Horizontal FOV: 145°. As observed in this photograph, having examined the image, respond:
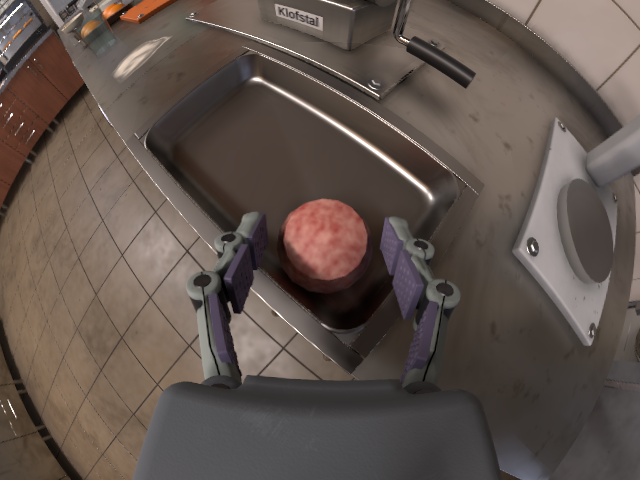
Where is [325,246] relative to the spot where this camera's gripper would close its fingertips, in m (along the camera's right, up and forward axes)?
(0.000, -0.002, -0.005)

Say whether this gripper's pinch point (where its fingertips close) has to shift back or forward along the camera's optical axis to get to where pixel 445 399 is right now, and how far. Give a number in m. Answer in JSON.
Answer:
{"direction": "back", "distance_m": 0.098}

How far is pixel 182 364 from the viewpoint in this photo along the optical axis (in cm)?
92.8

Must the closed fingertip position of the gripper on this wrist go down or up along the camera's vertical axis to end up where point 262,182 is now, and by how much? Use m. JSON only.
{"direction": "up", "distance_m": 0.049}

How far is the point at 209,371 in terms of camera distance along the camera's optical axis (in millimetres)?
67

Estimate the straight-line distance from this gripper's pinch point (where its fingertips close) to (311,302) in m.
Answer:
0.049

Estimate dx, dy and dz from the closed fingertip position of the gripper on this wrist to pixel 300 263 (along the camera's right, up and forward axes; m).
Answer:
(-0.013, -0.011, -0.002)

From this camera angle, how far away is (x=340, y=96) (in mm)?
185

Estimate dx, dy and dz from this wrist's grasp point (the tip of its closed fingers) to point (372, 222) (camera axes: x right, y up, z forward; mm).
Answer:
(38, 15, 51)

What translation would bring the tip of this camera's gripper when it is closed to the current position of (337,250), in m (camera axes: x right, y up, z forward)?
(0.007, -0.004, -0.005)

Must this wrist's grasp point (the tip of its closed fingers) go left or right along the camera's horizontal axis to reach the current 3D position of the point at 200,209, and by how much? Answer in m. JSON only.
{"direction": "left", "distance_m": 0.085}

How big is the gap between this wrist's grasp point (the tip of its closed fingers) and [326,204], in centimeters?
2.3

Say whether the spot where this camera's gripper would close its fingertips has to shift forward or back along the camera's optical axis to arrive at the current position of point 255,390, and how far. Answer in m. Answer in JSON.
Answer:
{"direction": "back", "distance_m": 0.092}

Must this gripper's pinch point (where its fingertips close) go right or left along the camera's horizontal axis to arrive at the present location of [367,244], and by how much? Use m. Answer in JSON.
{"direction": "right", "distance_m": 0.025}

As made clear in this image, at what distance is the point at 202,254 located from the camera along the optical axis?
104.8cm

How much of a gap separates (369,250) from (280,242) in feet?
0.176

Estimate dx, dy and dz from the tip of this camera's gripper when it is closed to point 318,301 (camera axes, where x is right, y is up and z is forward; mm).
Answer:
(-4, -42, 35)

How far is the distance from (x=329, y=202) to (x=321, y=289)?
52 millimetres

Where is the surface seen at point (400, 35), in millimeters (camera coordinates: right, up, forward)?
(92, 233, 210)
